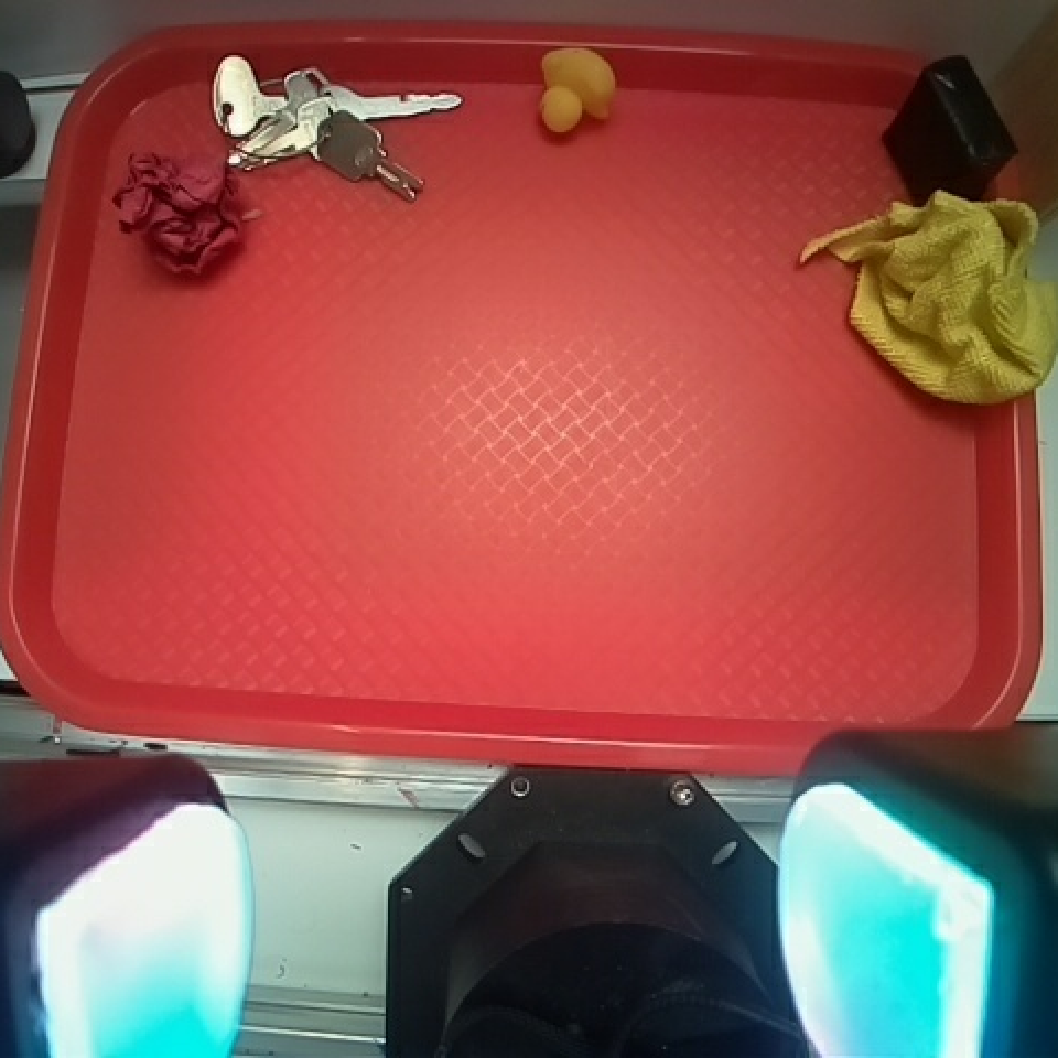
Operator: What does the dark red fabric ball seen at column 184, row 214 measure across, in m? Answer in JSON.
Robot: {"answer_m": 0.057}
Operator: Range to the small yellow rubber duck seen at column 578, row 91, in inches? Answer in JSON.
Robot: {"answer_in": 11.8}
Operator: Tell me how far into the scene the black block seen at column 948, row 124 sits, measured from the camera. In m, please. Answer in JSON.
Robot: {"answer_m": 0.269}
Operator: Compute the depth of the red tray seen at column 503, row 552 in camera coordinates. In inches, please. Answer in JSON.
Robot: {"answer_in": 11.7}
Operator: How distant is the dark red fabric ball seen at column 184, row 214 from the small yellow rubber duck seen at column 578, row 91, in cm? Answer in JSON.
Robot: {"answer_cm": 17.4}
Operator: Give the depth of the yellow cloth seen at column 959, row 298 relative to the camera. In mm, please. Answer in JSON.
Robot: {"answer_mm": 258}
